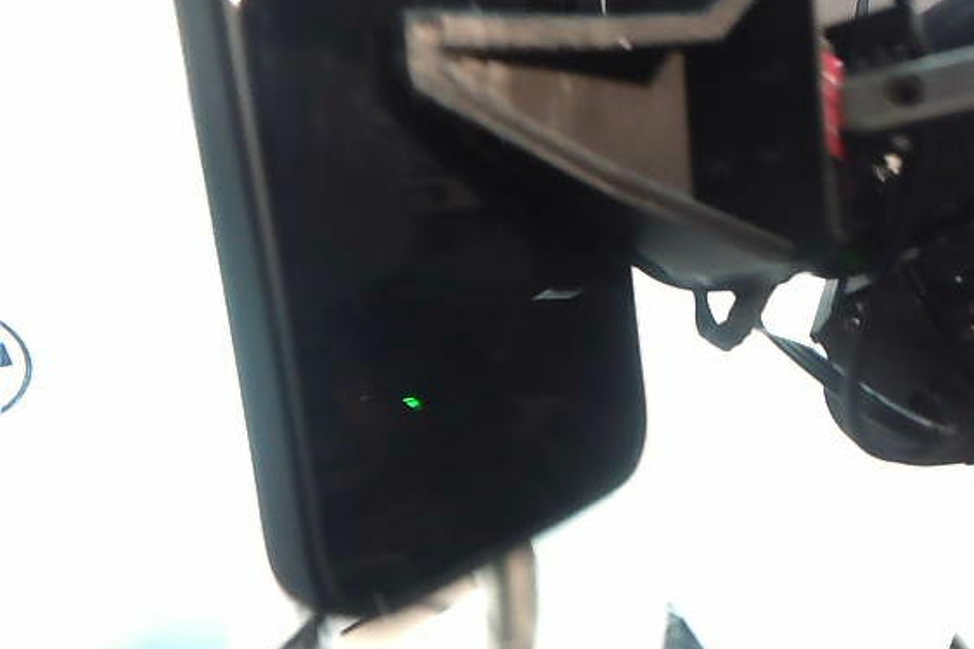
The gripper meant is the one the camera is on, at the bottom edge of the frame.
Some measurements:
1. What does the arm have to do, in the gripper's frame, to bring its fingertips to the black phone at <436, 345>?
Left: 9 mm / up: 24 mm / forward: 28 mm
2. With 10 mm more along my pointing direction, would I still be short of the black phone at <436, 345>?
Yep
